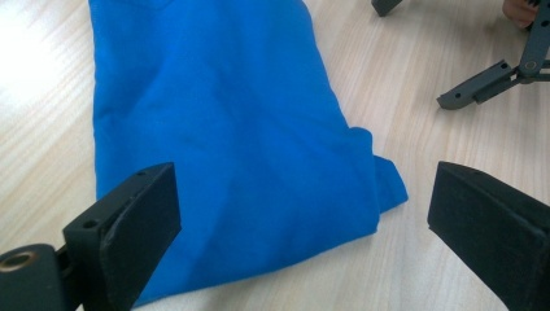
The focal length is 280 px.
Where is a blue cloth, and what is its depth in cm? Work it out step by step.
Pixel: (217, 103)
Opposite edges: (96, 157), (335, 97)
Span in pixels = √((335 - 96)² + (157 - 97)²) = 246 px
Actual span ≈ 14.6 cm
Distance from the camera = focal length · actual span / span in pixels = 280 · 14.6 / 246 = 16.6 cm
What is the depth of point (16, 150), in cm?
16.3
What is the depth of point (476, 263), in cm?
7.5
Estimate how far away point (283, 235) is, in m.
0.134
